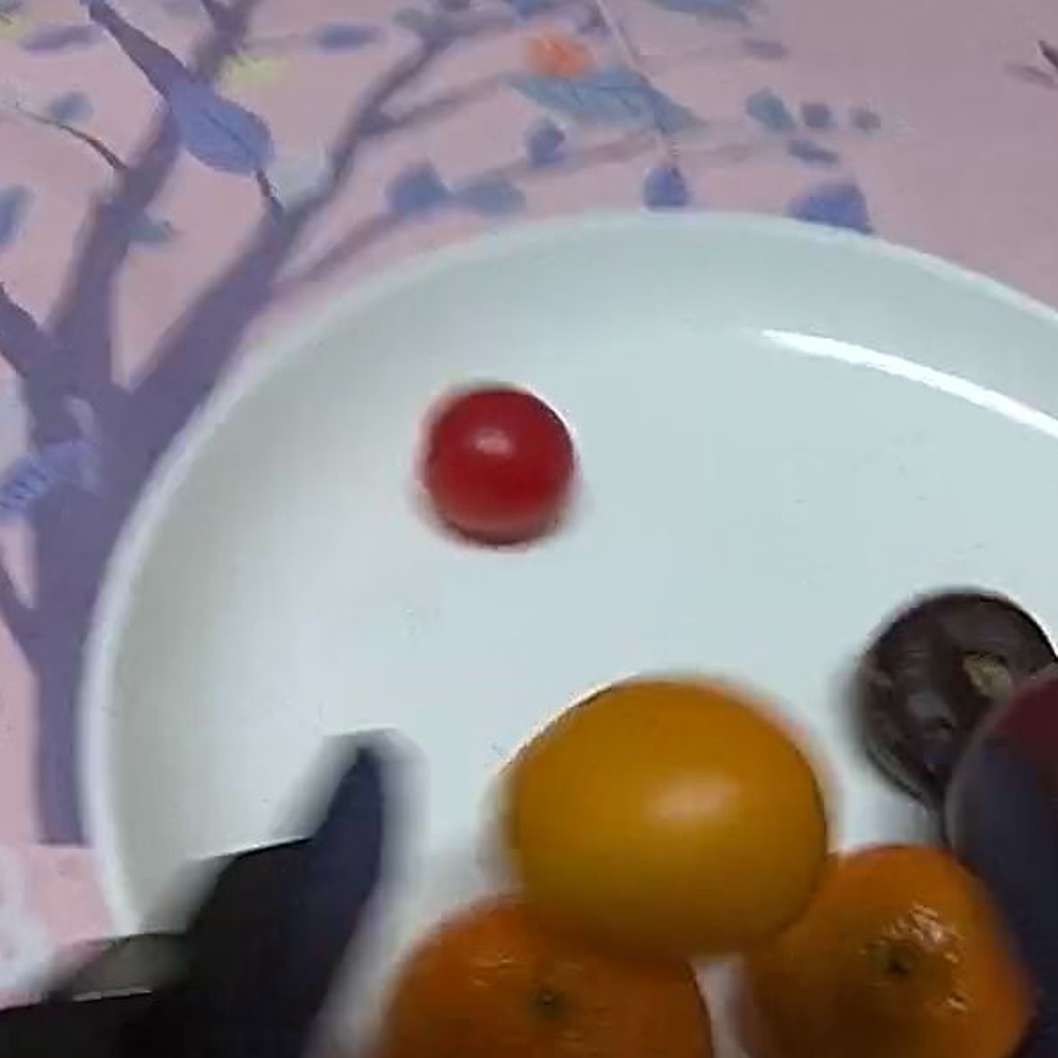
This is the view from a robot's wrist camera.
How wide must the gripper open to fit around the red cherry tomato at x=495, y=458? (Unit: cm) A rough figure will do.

3 centimeters

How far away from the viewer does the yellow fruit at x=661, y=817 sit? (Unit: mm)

126 millimeters

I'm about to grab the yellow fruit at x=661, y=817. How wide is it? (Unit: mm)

41 millimeters

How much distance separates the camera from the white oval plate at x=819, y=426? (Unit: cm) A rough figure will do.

26 centimeters

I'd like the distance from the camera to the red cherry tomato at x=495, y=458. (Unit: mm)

207 millimeters

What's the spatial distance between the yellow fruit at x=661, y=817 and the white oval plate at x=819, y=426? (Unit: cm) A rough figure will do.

15 centimeters

